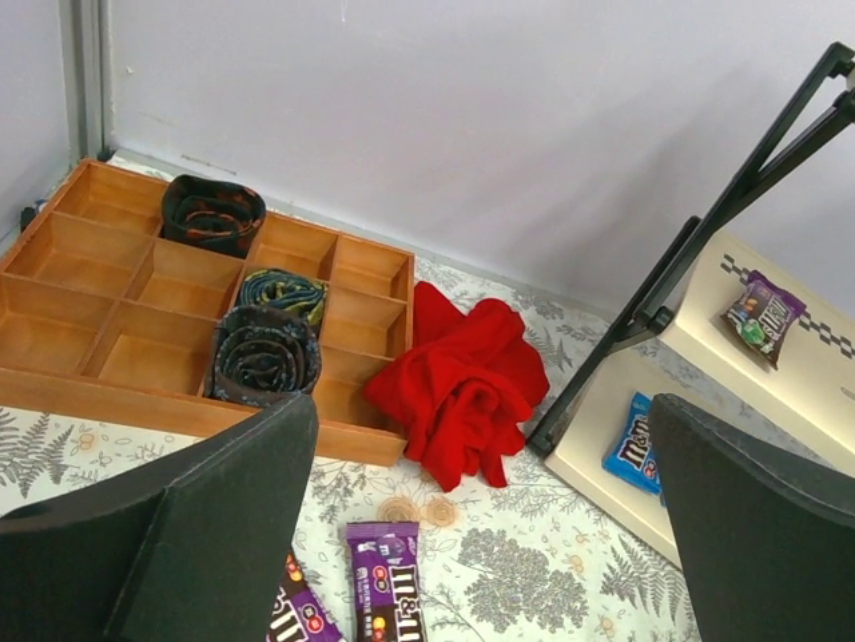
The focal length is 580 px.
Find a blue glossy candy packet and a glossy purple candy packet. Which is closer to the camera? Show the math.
Blue glossy candy packet: pixel (631, 462), depth ≈ 60.5 cm
Glossy purple candy packet: pixel (384, 541), depth ≈ 46.6 cm
Depths: 46.6 < 60.5
Answer: glossy purple candy packet
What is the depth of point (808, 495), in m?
0.079
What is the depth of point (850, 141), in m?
0.705
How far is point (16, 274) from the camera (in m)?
0.457
